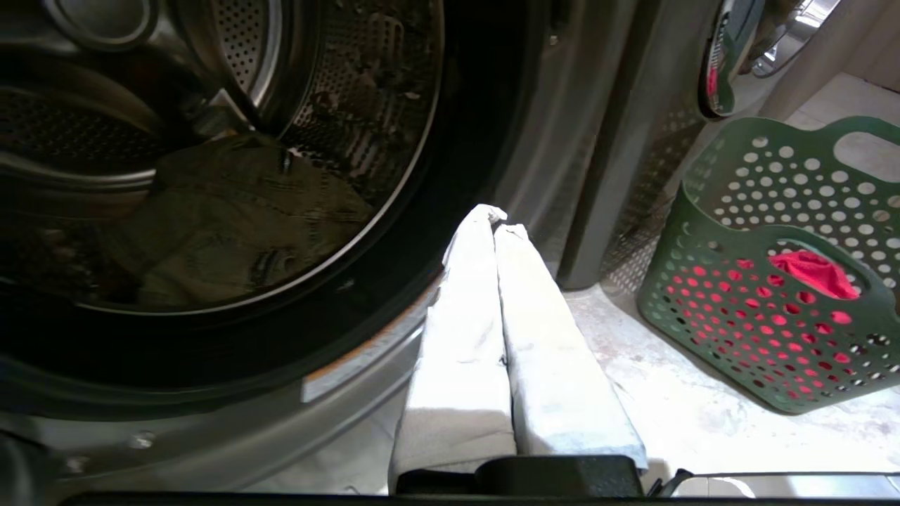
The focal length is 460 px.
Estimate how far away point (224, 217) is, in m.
0.530
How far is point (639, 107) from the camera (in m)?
0.543
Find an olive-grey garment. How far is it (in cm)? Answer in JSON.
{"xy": [232, 225], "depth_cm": 53.2}
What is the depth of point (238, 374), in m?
0.340
